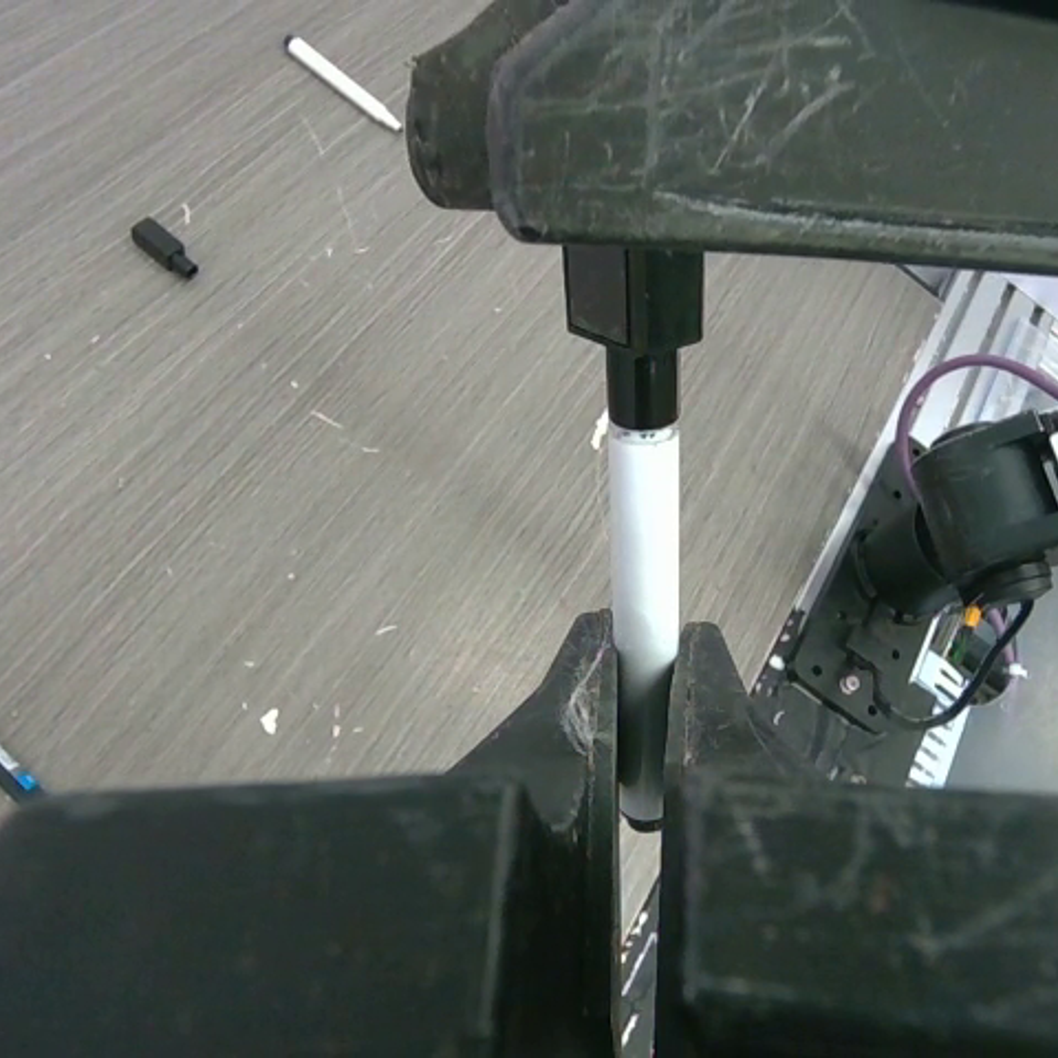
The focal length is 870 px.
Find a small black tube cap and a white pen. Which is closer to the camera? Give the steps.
Small black tube cap: at (155, 241), depth ≈ 42.7 cm
White pen: at (298, 49), depth ≈ 51.1 cm
Compare the depths: 42.7 < 51.1
Closer to the camera: small black tube cap
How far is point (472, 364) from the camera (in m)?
0.483
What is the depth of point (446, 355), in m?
0.479
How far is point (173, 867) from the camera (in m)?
0.035
